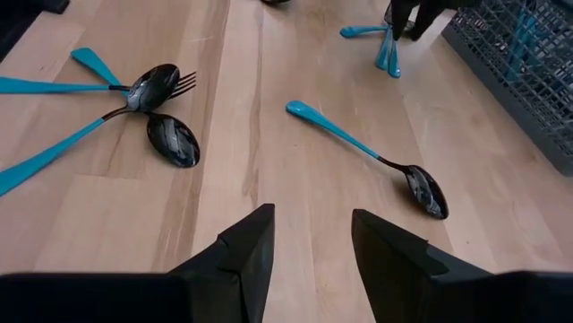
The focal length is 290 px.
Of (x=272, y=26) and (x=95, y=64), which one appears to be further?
(x=272, y=26)

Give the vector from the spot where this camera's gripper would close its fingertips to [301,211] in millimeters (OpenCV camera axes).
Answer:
(1, 24, 142)

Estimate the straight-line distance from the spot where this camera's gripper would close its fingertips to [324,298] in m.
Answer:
0.138

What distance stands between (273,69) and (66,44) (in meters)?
0.208

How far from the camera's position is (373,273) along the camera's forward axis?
83mm

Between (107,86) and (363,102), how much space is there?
0.271 m

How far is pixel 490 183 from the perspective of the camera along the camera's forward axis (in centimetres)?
33.6

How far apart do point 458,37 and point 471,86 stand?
4.16 inches

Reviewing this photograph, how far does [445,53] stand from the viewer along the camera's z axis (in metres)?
0.481

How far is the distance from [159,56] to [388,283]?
12.44 inches

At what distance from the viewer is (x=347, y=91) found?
1.169 feet

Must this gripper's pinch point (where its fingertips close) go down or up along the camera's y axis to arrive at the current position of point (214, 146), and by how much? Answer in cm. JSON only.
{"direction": "up", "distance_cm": 3.3}

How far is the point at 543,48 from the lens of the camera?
382 millimetres

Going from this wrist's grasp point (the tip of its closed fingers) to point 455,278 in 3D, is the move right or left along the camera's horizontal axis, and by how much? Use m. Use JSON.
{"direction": "right", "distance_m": 0.022}

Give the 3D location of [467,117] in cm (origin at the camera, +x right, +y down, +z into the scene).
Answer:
(24.7, -6.2, 39.5)

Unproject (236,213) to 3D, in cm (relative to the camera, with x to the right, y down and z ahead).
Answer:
(-4.1, 4.1, 23.5)

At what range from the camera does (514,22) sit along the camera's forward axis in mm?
410

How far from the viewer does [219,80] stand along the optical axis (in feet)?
1.015

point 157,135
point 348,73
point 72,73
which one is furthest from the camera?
point 348,73

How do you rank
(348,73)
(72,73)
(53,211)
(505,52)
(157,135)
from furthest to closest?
(505,52) > (348,73) > (72,73) > (157,135) > (53,211)

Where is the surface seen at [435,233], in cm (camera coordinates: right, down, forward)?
(14.1, 6.8, 27.7)

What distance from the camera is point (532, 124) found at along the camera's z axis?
402 mm

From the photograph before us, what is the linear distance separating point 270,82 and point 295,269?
203 millimetres

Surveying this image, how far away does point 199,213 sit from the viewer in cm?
22.7

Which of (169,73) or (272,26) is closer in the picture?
(169,73)

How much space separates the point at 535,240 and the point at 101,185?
16.55 inches

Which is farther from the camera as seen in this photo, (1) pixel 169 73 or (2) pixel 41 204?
(1) pixel 169 73
